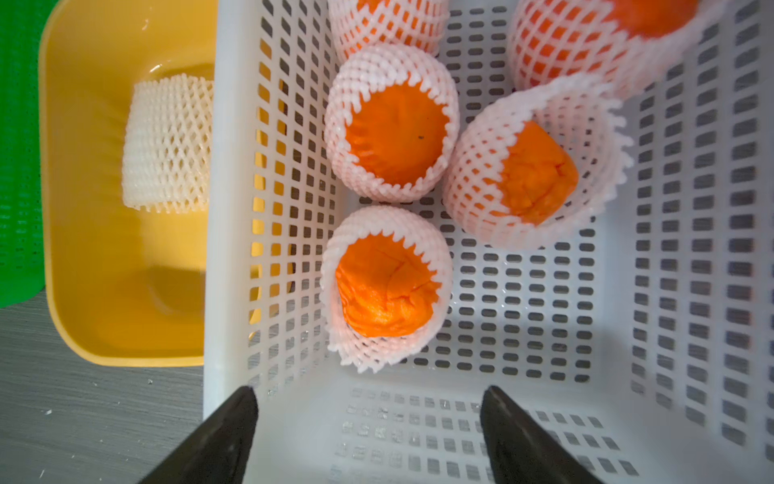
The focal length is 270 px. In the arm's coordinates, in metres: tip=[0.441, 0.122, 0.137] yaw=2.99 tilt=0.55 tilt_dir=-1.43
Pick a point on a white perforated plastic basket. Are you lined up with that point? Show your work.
White perforated plastic basket: pixel (670, 293)
Spot straight below the gripper: (389, 357)
Offset right in the image ≈ 0.159 m
Offset up in the image ≈ 0.029 m
Image right, in the arm's axes = (cos(yaw), sin(yaw)) = (cos(2.99), sin(2.99)) = (-0.989, 0.151)
Image up, in the arm's axes = (-sin(yaw), cos(yaw)) = (-0.151, -0.989)
Move = offset right × image right + offset up × image up = 0.159 × (-0.989, 0.151) + 0.029 × (-0.151, -0.989) = (-0.162, -0.005) m
Target = tip + move = (0.441, 0.122) + (-0.162, -0.005) = (0.279, 0.117) m
Length of the move = √((-0.162)² + (-0.005)²) = 0.162 m
Lined up (within 0.02 m)? 0.162 ≥ 0.02, so no
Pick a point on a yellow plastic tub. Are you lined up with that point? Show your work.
Yellow plastic tub: pixel (105, 293)
Spot straight below the gripper: (389, 357)
Offset right in the image ≈ -0.223 m
Offset up in the image ≈ 0.023 m
Image right, in the arm's axes = (cos(yaw), sin(yaw)) = (cos(2.99), sin(2.99)) = (-0.989, 0.151)
Image up, in the arm's axes = (-sin(yaw), cos(yaw)) = (-0.151, -0.989)
Move = offset right × image right + offset up × image up = -0.223 × (-0.989, 0.151) + 0.023 × (-0.151, -0.989) = (0.217, -0.056) m
Target = tip + move = (0.441, 0.122) + (0.217, -0.056) = (0.658, 0.066) m
Length of the move = √(0.217² + (-0.056)²) = 0.224 m
Lined up (within 0.02 m)? 0.224 ≥ 0.02, so no
